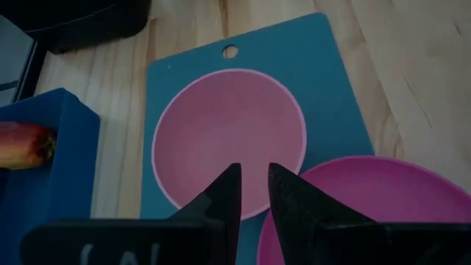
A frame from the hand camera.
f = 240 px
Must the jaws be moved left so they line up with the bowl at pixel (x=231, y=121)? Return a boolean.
True
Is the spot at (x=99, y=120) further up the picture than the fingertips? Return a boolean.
True
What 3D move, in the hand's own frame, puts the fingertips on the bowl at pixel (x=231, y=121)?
0.7 inches left, 1.1 inches down, 7.1 inches forward
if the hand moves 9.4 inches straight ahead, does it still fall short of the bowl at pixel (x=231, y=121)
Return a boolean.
False
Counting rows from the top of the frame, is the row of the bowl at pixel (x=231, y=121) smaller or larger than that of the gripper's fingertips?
Smaller
